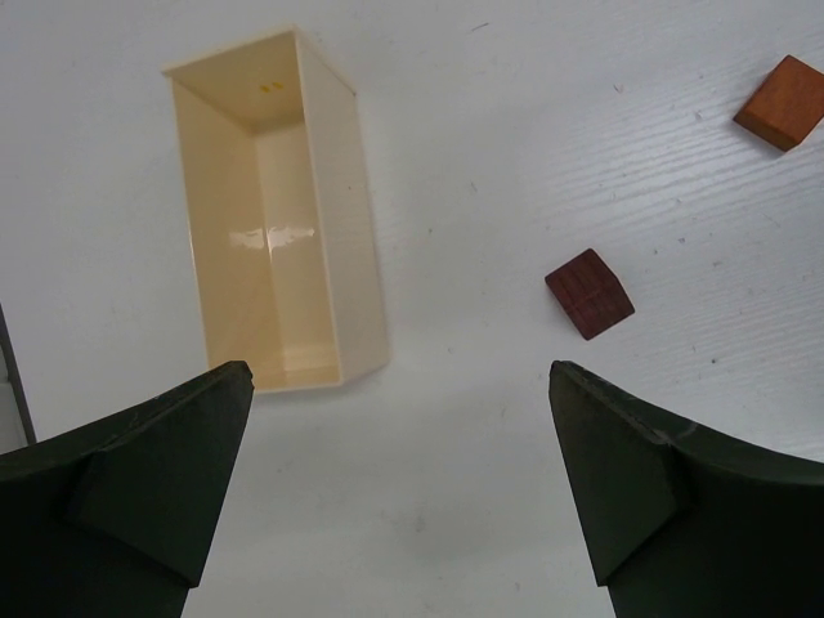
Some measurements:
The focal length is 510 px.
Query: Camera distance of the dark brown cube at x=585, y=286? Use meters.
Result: The camera is 0.253 m from the dark brown cube at x=585, y=286.
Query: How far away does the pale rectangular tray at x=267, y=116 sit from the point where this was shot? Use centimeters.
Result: I'd say 30.0 cm.
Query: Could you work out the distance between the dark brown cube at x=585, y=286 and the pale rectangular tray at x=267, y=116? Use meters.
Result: About 0.209 m, straight-line.
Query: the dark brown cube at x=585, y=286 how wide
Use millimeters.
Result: 29 mm, roughly.
